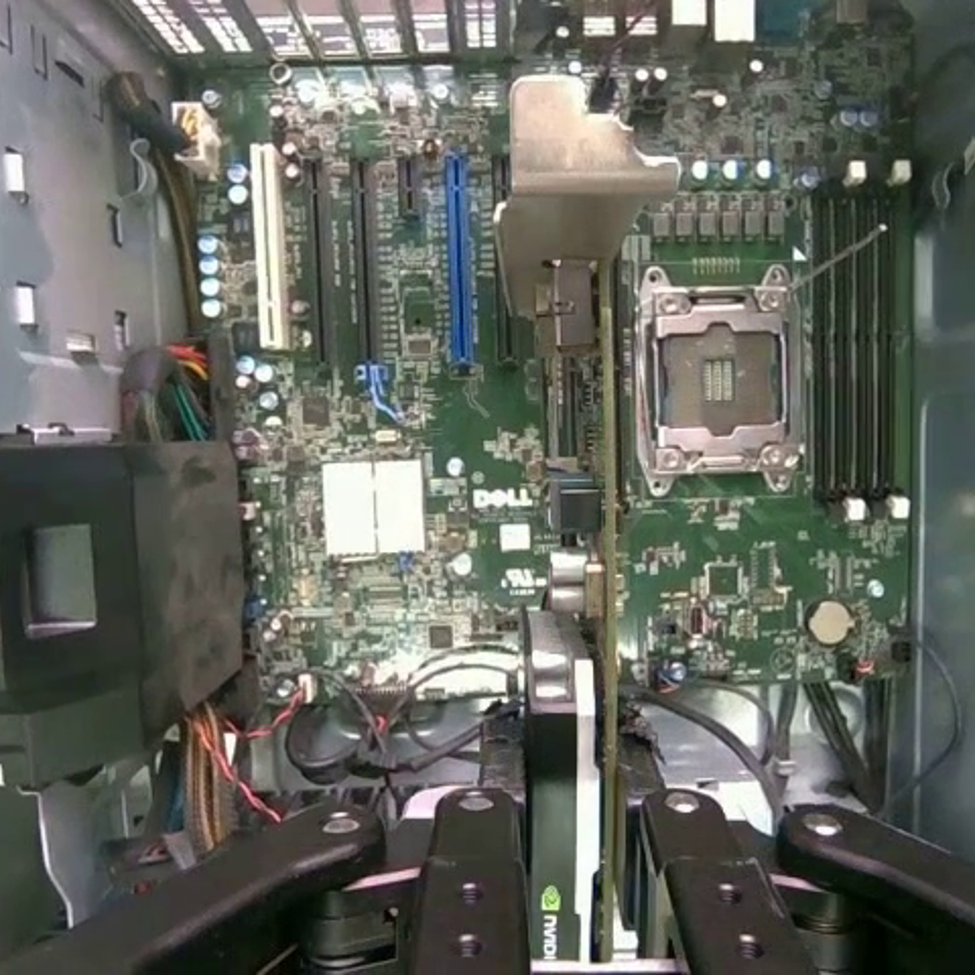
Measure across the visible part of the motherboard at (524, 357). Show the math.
Physical size ≈ 30.3 cm
Edges: (234, 369), (908, 342)
Size in the image = √((908 − 234)² + (369 − 342)²) = 675 px
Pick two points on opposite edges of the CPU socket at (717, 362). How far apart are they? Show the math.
Physical size ≈ 8.3 cm
Edges: (716, 288), (719, 473)
Size in the image = √((719 − 716)² + (473 − 288)²) = 185 px
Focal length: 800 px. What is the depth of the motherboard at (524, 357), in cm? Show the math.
Depth = focal length × physical size / size in the image = 800 × 30.3 / 675 = 35.9 cm
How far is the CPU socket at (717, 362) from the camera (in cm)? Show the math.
Depth = focal length × physical size / size in the image = 800 × 8.3 / 185 = 35.9 cm
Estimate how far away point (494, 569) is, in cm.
36.8
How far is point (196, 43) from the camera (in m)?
0.325
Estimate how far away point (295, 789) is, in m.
0.359
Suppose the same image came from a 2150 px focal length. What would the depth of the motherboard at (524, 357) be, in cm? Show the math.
Depth = focal length × physical size / size in the image = 2150 × 30.3 / 675 = 96.5 cm
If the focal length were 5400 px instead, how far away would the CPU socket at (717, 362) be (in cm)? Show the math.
Depth = focal length × physical size / size in the image = 5400 × 8.3 / 185 = 242.3 cm
